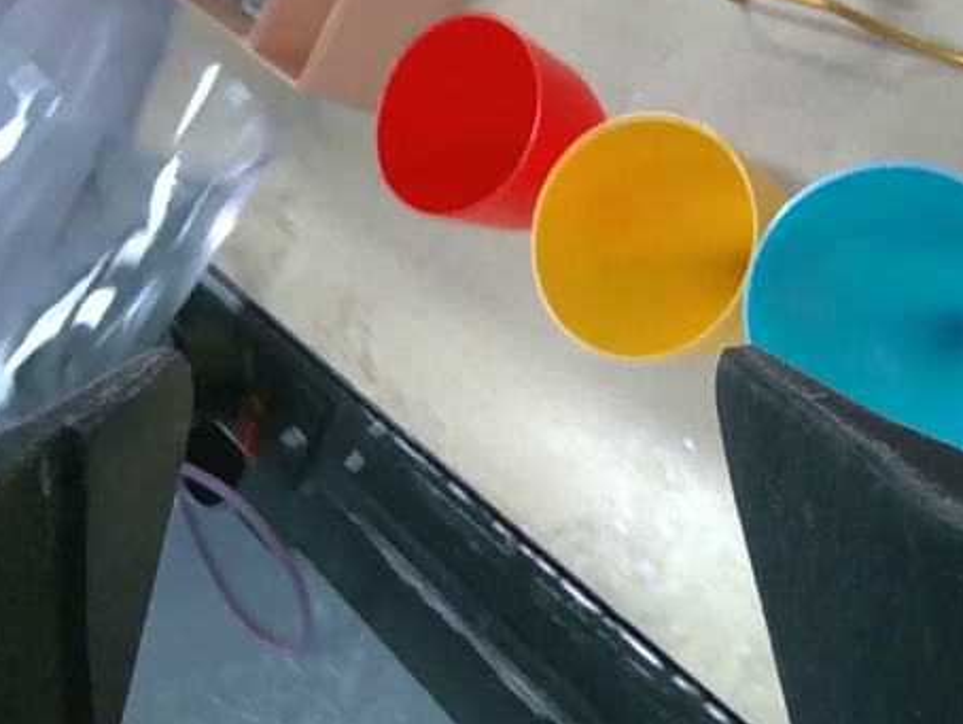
Q: How far forward along the gripper's pointing direction does the blue cup at pixel <911, 304> sit relative to the gripper's fingertips?
a: 0.19m
b: 0.12m
A: b
Q: How far left or right of the fingertips is the blue cup at pixel <911, 304>?
a: left: 0.17m
b: right: 0.17m
A: b
Q: Is the red cup at pixel <486, 105> found on the right side of the jaws from the camera's view?
a: No
b: Yes
A: b
